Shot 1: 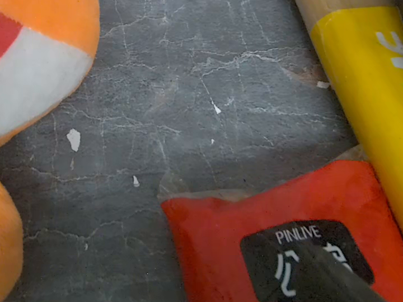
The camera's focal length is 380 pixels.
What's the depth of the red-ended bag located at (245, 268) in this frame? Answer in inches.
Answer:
About 5.5 inches.
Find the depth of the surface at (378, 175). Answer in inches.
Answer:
About 6.8 inches.
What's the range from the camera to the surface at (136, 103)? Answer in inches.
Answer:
About 7.3 inches.
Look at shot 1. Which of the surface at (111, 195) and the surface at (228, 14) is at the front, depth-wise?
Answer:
The surface at (111, 195).
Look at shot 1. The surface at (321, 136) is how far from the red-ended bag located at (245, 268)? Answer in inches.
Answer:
About 3.3 inches.
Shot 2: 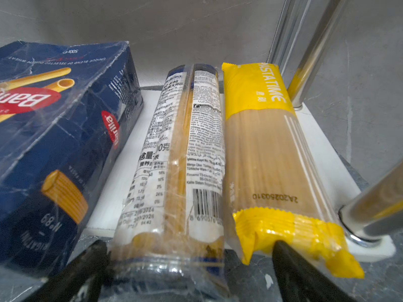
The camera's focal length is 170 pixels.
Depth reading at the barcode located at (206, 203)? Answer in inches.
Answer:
About 4.2 inches.
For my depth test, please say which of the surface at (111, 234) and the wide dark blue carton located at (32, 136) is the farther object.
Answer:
The surface at (111, 234).
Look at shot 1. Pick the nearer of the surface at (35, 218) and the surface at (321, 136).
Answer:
The surface at (35, 218).
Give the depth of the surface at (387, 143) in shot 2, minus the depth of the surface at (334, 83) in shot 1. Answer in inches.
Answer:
3.0 inches.
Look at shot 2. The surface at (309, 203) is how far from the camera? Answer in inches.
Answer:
About 4.2 inches.
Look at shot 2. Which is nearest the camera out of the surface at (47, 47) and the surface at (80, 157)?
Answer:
The surface at (80, 157).
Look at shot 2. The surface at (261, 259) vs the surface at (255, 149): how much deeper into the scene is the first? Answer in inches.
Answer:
About 1.3 inches.
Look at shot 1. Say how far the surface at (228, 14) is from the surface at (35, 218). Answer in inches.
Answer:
About 5.8 inches.
